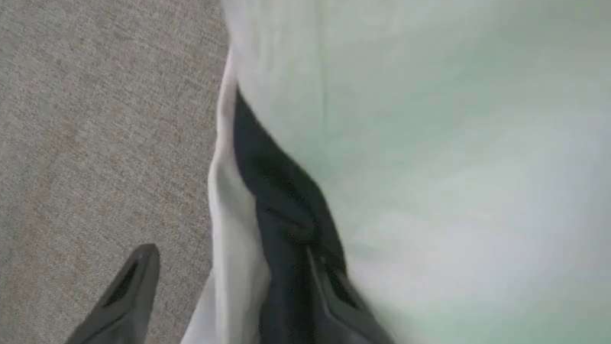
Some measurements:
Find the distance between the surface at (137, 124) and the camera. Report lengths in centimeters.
12.3
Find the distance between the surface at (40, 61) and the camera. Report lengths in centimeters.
13.1
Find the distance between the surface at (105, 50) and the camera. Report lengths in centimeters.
12.5
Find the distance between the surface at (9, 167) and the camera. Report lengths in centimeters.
13.1
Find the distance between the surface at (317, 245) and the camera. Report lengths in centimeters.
10.7
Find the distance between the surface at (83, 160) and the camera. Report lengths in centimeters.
12.5
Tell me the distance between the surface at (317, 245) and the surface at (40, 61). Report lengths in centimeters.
12.4
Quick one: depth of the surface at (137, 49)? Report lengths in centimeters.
12.3
